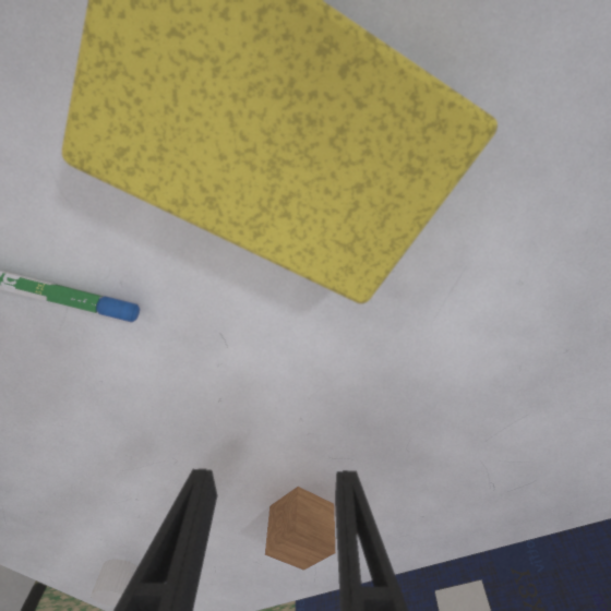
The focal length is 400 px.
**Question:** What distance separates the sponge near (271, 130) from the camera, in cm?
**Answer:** 9.0 centimetres.

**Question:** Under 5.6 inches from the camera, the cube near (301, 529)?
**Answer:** Nope.

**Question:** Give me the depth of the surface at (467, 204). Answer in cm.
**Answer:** 12.5 centimetres.

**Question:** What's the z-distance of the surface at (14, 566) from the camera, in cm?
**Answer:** 27.6 centimetres.

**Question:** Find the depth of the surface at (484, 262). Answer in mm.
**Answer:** 136 millimetres.

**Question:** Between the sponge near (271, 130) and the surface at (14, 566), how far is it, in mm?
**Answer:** 349 millimetres.

